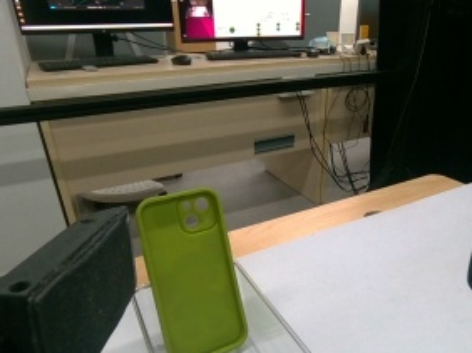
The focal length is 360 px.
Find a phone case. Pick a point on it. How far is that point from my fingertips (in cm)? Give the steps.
Where the fingertips would meet: pixel (293, 223), depth ≈ 11.4 cm
Phone case: pixel (178, 218), depth ≈ 32.8 cm
Ahead = object depth - fingertip depth = 32.8 - 11.4 = 21.4 cm
Right of the fingertips ≈ -8.5 cm
Down from the fingertips ≈ 1.0 cm
Straight-line distance = sqrt(ahead^2 + right^2 + down^2) = sqrt(21.4^2 + (-8.5)^2 + 1.0^2) = 23.0 cm
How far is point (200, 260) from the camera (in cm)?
33.4
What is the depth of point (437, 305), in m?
0.39
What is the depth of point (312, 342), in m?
0.35
